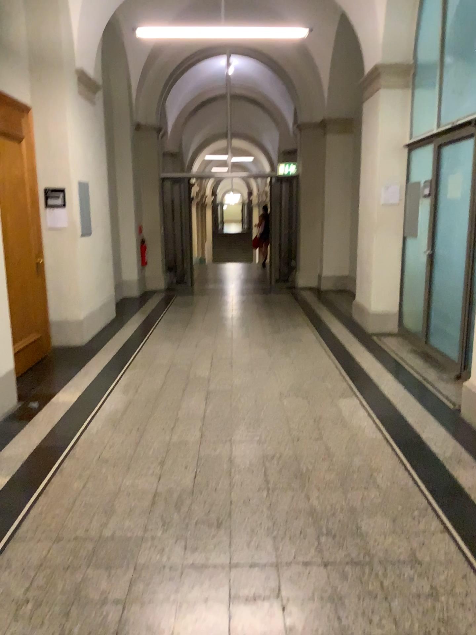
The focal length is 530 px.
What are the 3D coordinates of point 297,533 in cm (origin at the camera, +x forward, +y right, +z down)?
(244, 28, 103)

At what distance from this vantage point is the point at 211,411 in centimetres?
394

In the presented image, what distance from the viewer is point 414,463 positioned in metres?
3.09

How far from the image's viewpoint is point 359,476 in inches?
117

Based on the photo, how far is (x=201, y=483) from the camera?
9.49ft

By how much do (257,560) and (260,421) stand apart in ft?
4.99

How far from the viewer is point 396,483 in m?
2.88

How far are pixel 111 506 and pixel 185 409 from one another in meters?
1.35

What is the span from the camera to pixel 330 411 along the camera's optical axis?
3.92 metres

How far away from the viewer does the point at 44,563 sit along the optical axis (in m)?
2.25

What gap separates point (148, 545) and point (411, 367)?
3369 millimetres

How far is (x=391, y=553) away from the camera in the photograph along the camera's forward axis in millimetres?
2291

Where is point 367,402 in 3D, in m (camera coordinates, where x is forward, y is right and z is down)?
(4.10, 1.01, 0.71)

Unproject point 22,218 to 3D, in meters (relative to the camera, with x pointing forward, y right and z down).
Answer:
(4.80, -1.95, -0.84)

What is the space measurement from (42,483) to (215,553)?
3.80ft

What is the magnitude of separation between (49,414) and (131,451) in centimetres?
94

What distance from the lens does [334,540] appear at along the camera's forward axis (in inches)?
93.9
